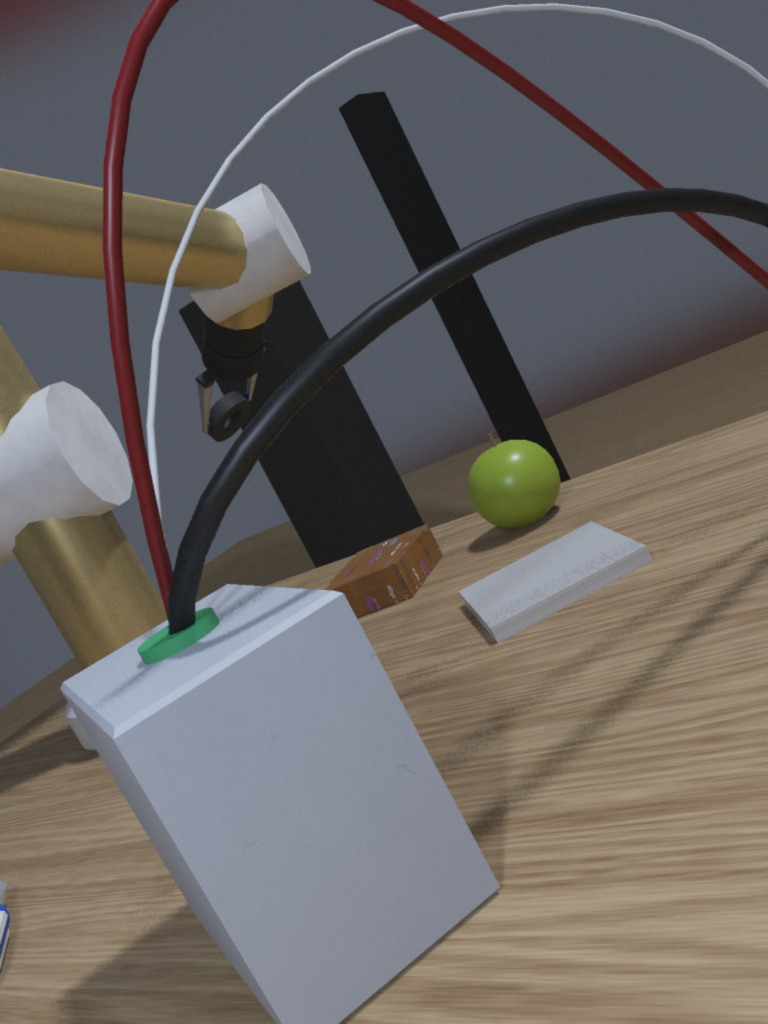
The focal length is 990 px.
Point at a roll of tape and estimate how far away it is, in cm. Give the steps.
Pixel: (228, 416)
Opposite edges: (208, 434), (244, 398)
Size in pixels = √((244 − 208)² + (434 − 398)²) = 51 px
Actual size ≈ 6.2 cm
Depth = focal length × actual size ÷ size in pixels = 990 × 6.2 ÷ 51 = 120.4 cm
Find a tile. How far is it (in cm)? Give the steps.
Pixel: (552, 578)
Opposite edges: (477, 618), (627, 538)
Size in pixels = √((627 − 477)² + (618 − 538)²) = 170 px
Actual size ≈ 9.5 cm
Depth = focal length × actual size ÷ size in pixels = 990 × 9.5 ÷ 170 = 55.3 cm
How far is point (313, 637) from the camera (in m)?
0.29
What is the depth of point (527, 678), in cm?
46.4
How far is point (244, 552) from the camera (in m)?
6.23
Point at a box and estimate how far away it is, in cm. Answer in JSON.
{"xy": [388, 571], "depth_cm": 69.3}
